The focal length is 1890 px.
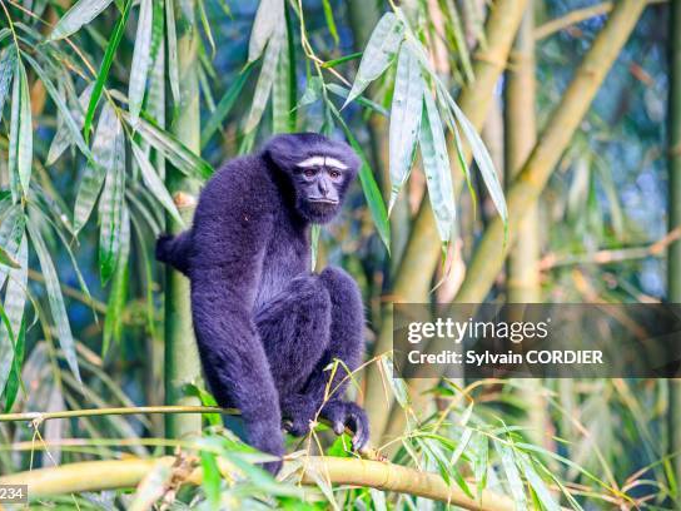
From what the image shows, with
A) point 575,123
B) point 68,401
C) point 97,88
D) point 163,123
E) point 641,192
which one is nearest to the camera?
point 97,88

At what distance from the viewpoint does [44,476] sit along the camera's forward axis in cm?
308

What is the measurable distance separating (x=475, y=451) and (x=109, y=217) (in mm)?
1323

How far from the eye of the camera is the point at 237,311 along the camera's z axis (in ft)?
17.2

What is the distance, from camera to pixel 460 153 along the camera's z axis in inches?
190

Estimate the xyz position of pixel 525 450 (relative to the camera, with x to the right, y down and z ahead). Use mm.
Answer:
(529, 558, 5423)

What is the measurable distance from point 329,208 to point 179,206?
506mm

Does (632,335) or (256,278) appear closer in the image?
(256,278)

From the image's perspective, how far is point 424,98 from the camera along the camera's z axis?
487cm

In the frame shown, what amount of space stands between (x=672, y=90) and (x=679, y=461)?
1.69 metres

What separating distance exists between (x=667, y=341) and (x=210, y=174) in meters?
3.60

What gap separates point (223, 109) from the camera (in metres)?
6.34

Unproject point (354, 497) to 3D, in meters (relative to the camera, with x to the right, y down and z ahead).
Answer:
(0.04, 0.74, 5.76)

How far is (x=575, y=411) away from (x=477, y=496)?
546 cm

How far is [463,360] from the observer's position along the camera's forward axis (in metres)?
7.84

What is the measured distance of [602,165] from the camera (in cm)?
1123

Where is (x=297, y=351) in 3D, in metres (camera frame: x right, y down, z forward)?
(-0.13, 0.29, 5.74)

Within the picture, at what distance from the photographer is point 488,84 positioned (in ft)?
22.9

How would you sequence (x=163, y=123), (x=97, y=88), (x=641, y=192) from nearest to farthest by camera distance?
(x=97, y=88) → (x=163, y=123) → (x=641, y=192)

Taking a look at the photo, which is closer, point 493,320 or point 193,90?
point 193,90

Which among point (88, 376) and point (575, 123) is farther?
point (88, 376)

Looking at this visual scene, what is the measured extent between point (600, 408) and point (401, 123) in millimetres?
5981

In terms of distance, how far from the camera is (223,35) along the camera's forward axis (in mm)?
11002
